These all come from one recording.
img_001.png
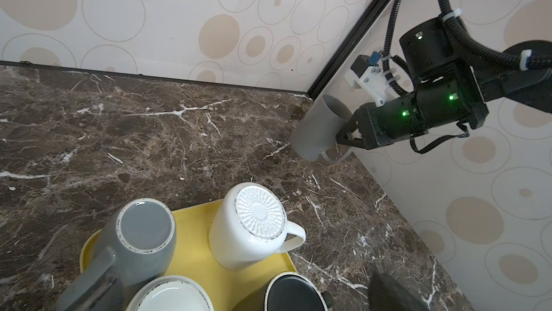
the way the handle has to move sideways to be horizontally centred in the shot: right.
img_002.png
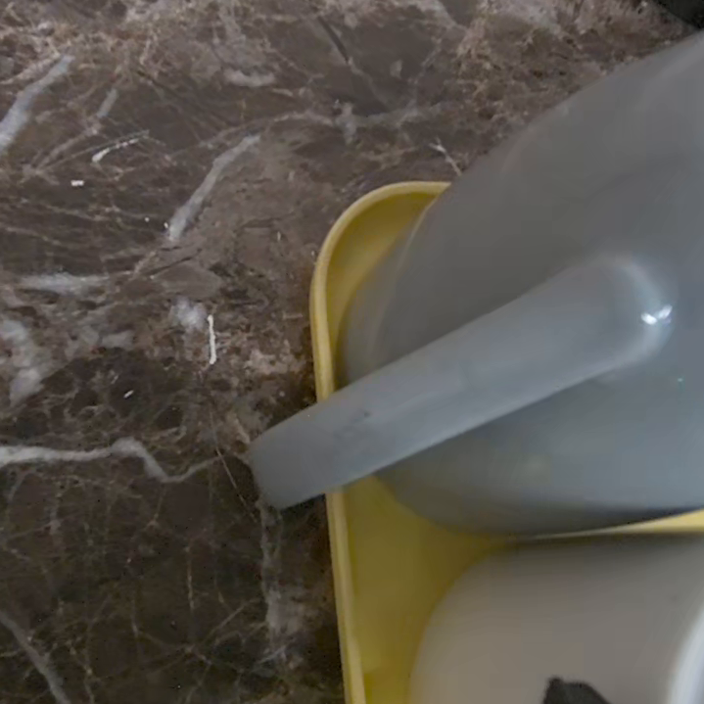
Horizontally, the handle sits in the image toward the right.
